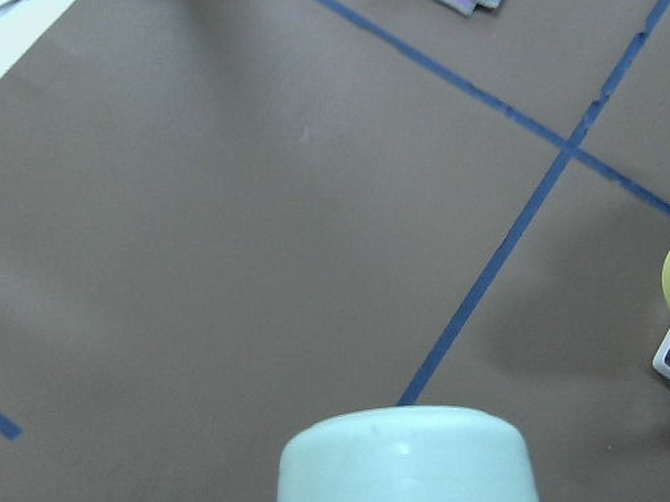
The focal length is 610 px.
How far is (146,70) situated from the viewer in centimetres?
50.2

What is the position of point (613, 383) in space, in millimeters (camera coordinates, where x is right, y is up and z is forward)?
(196, -94, 421)

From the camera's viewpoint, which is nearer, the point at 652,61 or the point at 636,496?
the point at 636,496

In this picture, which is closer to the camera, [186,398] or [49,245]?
[186,398]

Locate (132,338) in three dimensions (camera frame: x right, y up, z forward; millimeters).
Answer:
(-142, -62, 440)

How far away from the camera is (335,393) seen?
425 millimetres

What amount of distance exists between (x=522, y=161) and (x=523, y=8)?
0.458ft

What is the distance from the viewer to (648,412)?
41.4 cm

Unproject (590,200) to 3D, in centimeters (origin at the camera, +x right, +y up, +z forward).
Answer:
(19.5, 3.9, 46.1)

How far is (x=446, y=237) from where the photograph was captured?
456 millimetres

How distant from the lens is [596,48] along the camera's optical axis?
49.9 cm

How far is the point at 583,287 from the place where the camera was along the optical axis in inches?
17.41

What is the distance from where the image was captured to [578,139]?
1.563ft

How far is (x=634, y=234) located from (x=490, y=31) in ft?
0.664

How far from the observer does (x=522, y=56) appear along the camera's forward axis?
1.635ft

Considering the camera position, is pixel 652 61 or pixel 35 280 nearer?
pixel 35 280

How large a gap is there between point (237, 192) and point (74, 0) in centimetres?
21.9

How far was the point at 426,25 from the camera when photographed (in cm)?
50.8

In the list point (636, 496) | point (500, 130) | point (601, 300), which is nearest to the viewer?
point (636, 496)

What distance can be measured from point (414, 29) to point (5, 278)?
36.7 cm

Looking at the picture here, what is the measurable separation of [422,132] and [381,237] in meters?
0.092

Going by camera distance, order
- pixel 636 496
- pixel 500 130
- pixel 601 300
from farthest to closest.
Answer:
pixel 500 130 > pixel 601 300 > pixel 636 496

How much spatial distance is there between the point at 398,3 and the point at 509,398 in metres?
0.330
